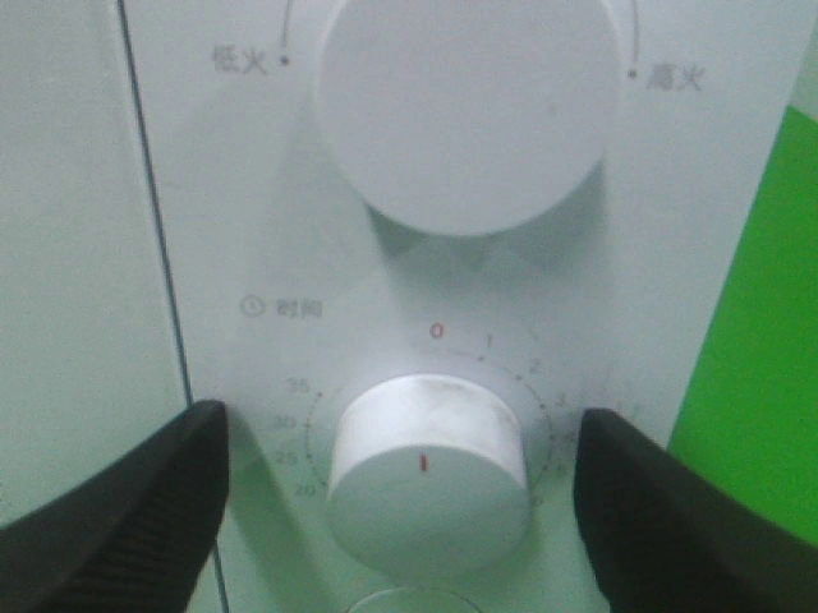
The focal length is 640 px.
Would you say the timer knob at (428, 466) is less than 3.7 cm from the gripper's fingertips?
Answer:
Yes.
